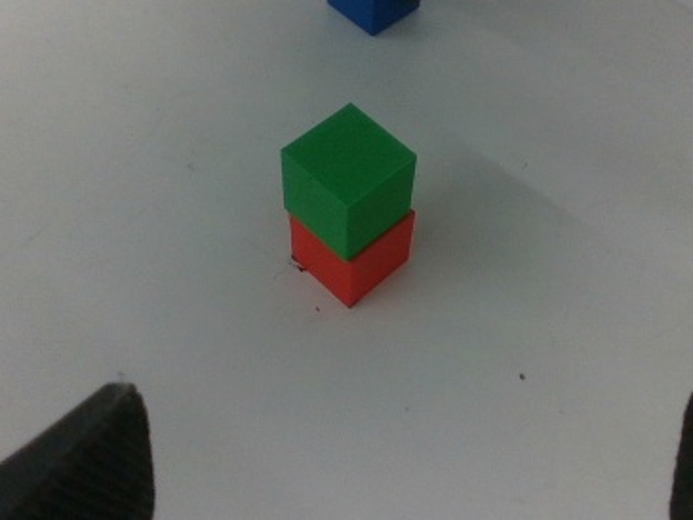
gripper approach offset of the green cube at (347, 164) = 31 cm
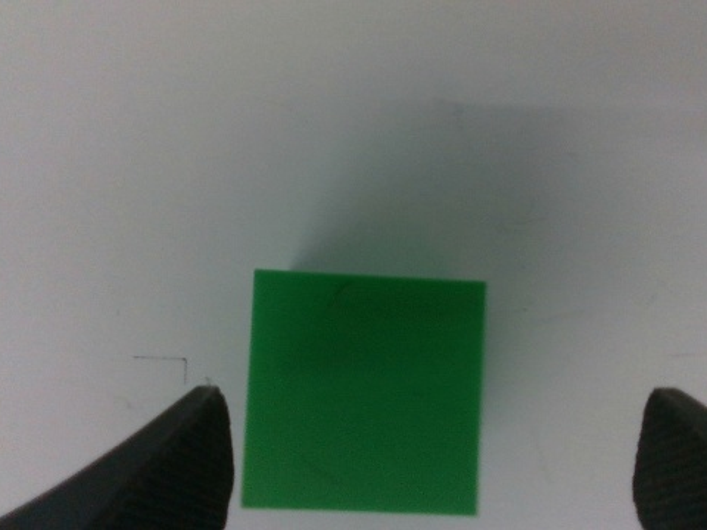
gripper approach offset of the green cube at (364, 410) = 2 cm
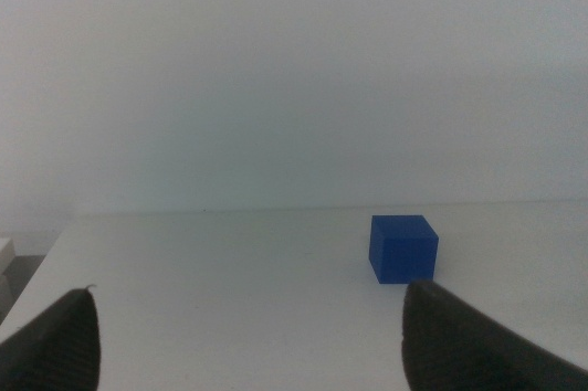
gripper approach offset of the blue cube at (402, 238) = 31 cm
